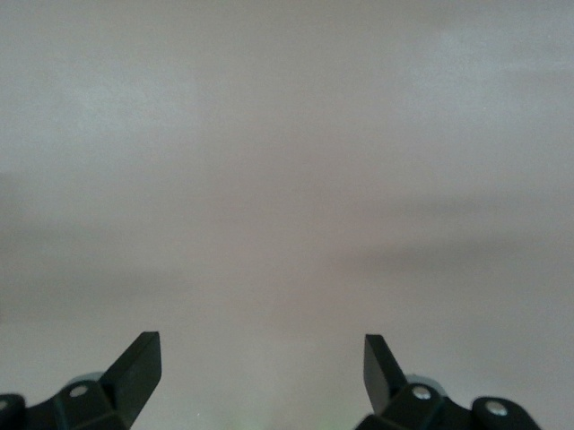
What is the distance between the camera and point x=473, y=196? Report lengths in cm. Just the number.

54.6

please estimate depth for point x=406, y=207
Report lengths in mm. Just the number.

550

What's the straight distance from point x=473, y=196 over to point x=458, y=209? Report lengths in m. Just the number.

0.030

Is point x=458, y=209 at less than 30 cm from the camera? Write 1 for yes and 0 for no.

0

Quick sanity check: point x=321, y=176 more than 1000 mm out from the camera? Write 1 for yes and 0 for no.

0

